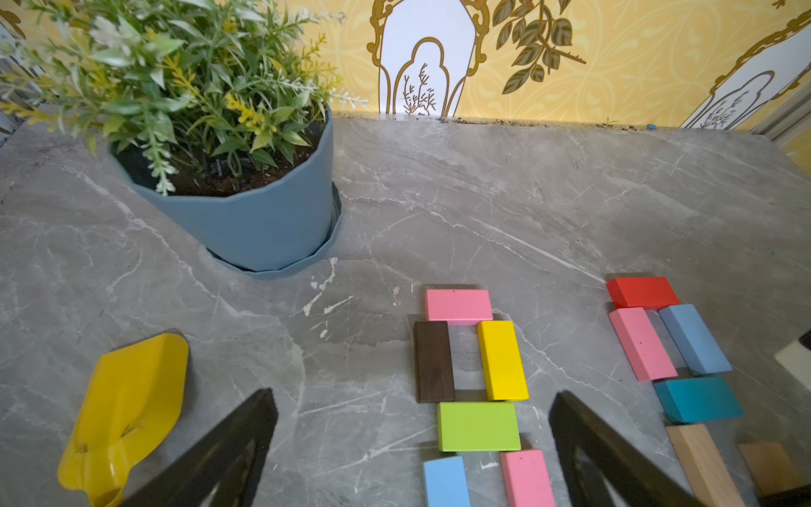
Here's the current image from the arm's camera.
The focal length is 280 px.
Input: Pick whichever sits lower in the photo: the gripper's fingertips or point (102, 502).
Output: Point (102, 502).
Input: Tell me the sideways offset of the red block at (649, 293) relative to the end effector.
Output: 24.8 cm to the right.
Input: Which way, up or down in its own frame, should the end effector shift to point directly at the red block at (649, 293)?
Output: Down.
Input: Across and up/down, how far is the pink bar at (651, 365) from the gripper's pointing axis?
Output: 22.1 cm to the right / 11.9 cm down.
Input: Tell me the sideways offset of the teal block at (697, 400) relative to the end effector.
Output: 24.7 cm to the right.
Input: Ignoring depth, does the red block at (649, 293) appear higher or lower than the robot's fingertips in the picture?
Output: Higher.
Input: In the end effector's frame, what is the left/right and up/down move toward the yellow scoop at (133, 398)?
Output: 18.6 cm to the left / 8.6 cm down.
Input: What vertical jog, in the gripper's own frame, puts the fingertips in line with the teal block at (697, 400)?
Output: 13.3 cm down.
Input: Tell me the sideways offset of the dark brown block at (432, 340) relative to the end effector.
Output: 2.1 cm to the right.
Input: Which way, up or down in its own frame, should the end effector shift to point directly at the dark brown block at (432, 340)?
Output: Down.
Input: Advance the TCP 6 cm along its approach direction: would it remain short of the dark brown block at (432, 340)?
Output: yep
